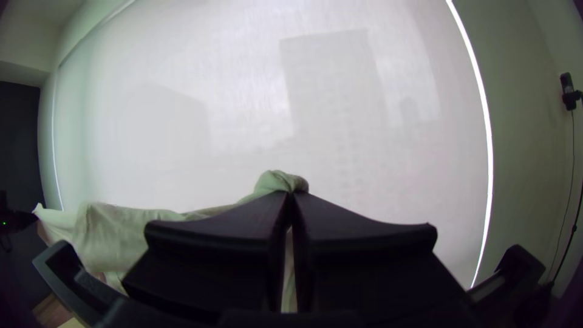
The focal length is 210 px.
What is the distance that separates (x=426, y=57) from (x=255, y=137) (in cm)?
45.8

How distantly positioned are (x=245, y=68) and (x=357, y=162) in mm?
321

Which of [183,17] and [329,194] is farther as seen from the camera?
[183,17]

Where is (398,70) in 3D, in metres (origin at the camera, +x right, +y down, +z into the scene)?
(0.248, -0.156, 0.415)

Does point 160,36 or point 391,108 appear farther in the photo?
point 160,36

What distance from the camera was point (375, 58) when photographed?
0.421 metres

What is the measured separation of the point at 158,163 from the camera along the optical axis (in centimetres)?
46.2

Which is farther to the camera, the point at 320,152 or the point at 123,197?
the point at 123,197

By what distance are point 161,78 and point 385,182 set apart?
614mm

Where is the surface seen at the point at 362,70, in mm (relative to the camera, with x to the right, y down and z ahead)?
(159, -149, 423)

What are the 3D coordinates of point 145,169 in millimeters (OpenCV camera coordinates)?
(-396, 85, 466)

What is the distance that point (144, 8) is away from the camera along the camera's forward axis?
0.494 metres

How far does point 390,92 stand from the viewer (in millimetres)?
417

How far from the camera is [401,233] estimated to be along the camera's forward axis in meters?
0.037

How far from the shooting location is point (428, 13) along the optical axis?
40.9cm

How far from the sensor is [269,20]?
0.445m

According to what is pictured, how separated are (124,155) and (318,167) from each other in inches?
21.70

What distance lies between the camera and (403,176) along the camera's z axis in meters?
0.410

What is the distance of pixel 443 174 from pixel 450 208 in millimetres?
102

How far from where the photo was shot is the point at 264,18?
0.447 meters

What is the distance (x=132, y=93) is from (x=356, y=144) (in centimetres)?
62.5
